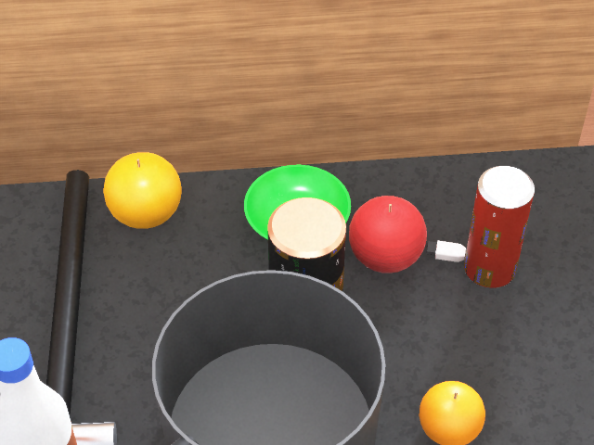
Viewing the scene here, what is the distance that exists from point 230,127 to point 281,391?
0.639 m

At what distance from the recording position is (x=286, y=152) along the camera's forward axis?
69.90 inches

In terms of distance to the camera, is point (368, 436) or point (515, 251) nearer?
point (368, 436)

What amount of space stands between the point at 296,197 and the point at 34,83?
49.1 centimetres

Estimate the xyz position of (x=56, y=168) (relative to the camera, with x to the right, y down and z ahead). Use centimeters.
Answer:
(-34.5, -7.8, 175.7)

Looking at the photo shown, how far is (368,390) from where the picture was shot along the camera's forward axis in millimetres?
1139

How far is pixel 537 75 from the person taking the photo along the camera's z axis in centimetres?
170.0

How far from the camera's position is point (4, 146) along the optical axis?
1.713m

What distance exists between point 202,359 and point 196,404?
44 mm

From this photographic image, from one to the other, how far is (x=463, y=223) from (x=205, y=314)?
1.059 feet

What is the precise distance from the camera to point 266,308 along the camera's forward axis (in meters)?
1.153

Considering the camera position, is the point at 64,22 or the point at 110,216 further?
the point at 64,22

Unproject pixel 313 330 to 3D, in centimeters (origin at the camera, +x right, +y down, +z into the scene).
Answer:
(1.5, 10.3, 116.5)

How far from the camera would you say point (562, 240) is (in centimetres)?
128.4

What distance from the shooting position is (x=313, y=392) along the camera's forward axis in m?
1.162

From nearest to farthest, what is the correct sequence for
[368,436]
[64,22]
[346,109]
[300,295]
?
[368,436] < [300,295] < [64,22] < [346,109]

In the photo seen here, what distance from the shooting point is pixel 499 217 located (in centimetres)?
115.4
